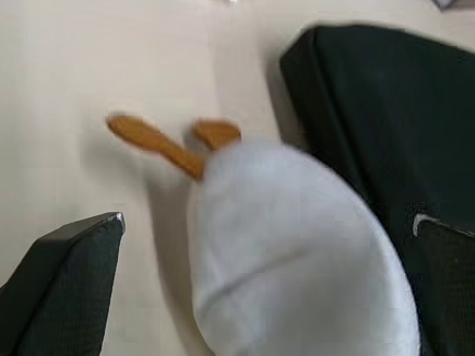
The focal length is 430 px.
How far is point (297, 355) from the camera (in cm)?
10.7
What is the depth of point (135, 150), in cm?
15.1
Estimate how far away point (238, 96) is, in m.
0.189
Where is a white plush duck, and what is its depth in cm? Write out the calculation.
Location: (307, 317)
Edges: (194, 310), (381, 227)
Span in the image = sqrt((381 - 194)**2 + (310 - 227)**2) = 205 px
Real span ~ 5.7 cm
Distance = focal length * real span / span in the image = 430 * 5.7 / 205 = 12.0 cm
